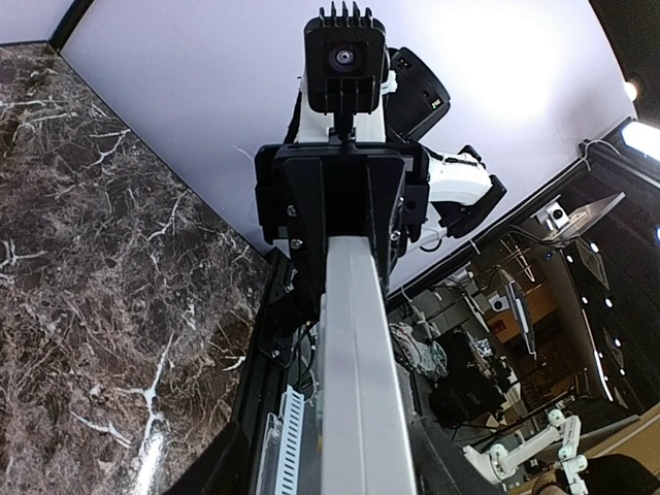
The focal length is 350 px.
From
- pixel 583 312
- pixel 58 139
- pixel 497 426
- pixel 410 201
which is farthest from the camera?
pixel 583 312

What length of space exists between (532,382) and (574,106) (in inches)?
168.63

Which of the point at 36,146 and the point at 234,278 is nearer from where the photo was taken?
the point at 36,146

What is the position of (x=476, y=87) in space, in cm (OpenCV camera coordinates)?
(31.4, -32.6, 61.7)

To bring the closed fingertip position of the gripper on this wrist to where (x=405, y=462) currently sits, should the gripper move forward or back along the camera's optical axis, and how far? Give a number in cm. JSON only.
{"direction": "back", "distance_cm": 3.1}

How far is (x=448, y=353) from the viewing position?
353.5 cm

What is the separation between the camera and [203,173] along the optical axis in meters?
0.723

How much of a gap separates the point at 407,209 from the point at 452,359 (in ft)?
12.044

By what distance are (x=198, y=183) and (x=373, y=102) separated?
0.645m

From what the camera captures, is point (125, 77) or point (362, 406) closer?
point (362, 406)

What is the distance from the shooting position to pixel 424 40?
580 millimetres

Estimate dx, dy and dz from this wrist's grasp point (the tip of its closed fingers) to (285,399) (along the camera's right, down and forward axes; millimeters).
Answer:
(-59, 182, 427)

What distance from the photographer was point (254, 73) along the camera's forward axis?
621mm

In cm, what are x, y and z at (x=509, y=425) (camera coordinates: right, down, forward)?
(206.8, 193.6, 317.3)

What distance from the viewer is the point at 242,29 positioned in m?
0.578

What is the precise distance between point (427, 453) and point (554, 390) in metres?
4.759

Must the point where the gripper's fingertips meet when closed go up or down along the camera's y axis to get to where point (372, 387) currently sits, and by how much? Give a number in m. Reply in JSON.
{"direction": "up", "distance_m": 0.020}

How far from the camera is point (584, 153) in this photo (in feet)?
2.116

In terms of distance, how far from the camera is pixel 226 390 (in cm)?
44.3

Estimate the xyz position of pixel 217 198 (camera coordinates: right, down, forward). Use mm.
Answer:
(-229, -111, 751)

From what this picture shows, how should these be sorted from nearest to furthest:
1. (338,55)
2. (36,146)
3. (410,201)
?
(338,55) → (410,201) → (36,146)

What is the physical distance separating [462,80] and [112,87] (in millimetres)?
734

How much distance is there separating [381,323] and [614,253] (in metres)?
5.020

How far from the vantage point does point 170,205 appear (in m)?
0.581

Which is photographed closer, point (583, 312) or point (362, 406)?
point (362, 406)

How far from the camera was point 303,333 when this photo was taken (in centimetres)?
65.1

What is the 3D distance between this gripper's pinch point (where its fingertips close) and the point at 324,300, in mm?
47
